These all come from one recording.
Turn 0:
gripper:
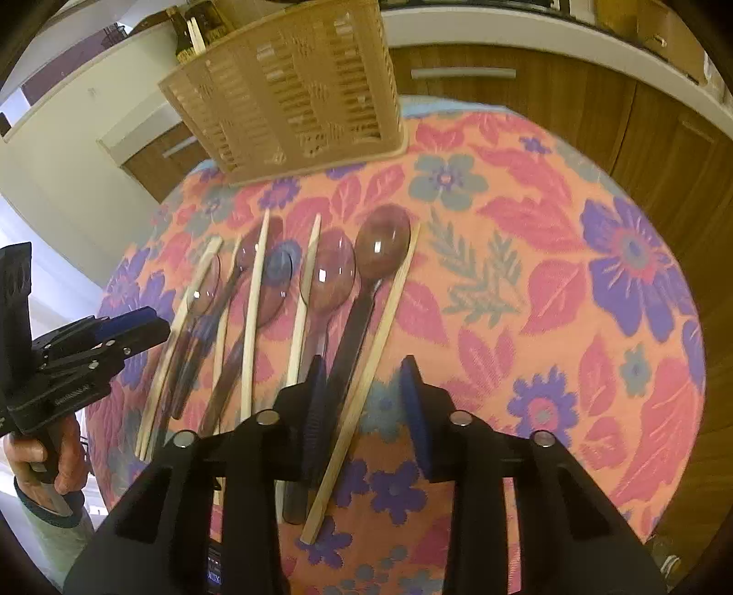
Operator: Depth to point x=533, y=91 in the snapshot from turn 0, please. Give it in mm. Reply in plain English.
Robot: Its depth is about 262 mm.
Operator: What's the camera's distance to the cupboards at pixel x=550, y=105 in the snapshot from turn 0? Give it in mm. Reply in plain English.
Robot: 274 mm.
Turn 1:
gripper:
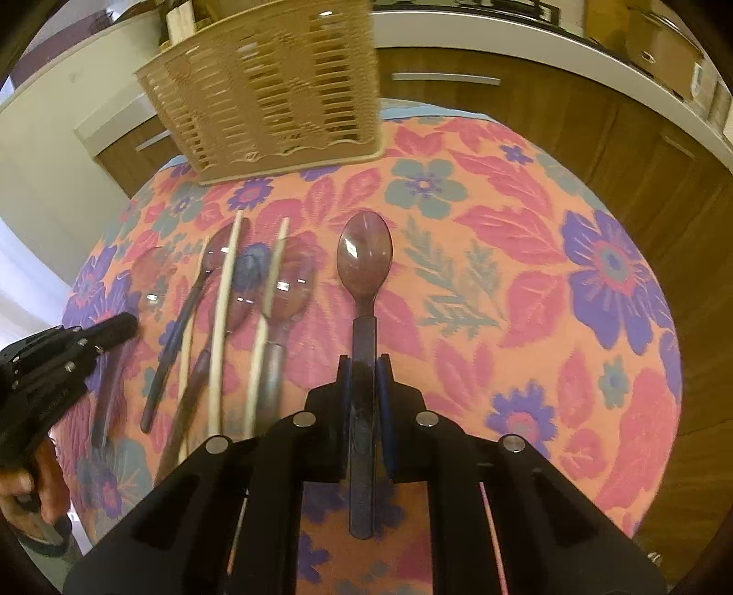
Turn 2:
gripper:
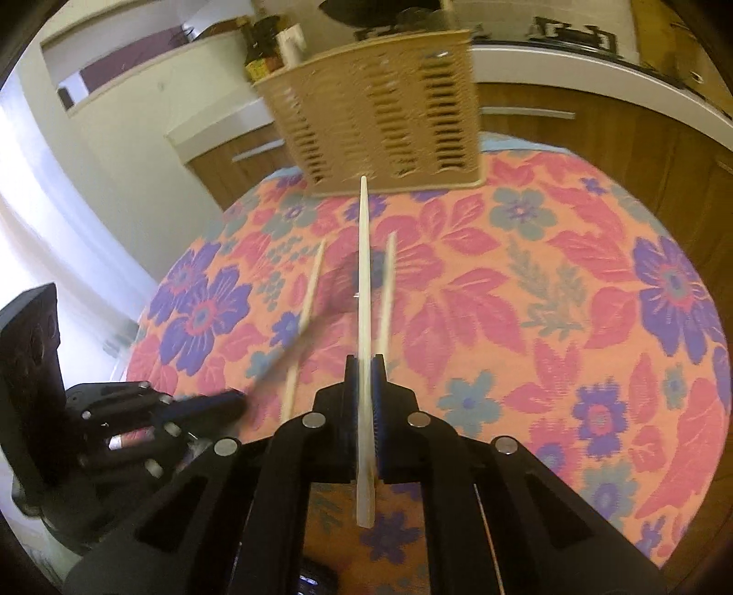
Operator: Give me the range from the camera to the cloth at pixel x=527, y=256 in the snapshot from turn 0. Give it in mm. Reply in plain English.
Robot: 147 mm, roughly.
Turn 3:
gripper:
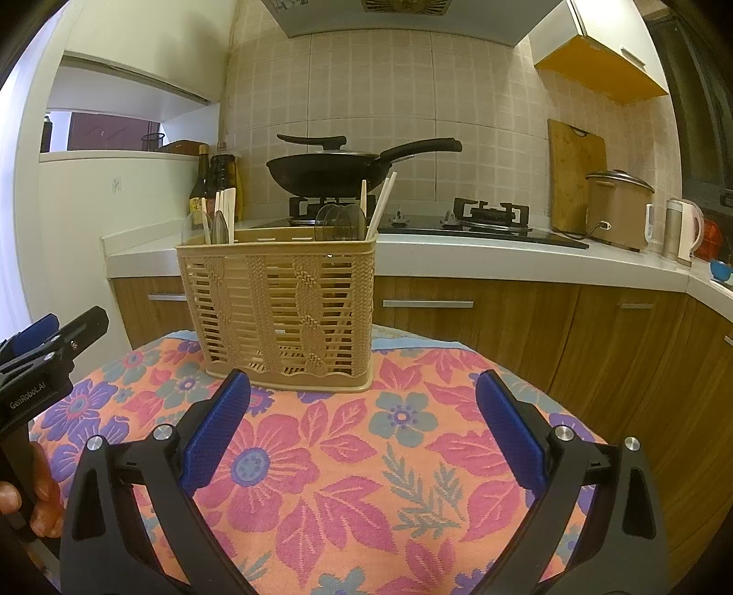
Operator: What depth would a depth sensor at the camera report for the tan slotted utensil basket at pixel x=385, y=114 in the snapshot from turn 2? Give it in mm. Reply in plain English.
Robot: It's about 190 mm away.
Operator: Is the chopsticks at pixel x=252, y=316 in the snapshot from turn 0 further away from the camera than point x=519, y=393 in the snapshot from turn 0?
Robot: yes
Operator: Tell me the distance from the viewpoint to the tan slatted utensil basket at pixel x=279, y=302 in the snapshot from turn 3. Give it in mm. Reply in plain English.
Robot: About 226 mm from the camera.
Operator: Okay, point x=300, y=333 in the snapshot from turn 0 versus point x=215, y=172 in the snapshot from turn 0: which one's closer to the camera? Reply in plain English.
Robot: It looks like point x=300, y=333 in the snapshot from turn 0 is nearer.
